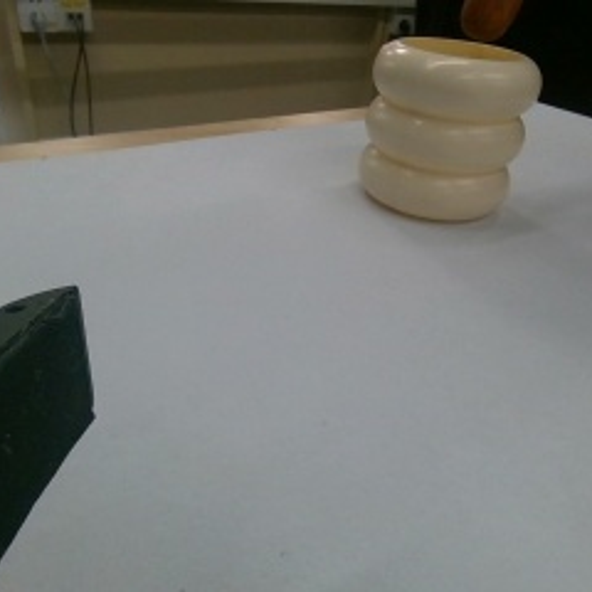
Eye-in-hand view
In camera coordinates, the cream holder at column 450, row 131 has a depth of 32 centimetres.
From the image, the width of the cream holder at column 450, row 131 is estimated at 10 centimetres.
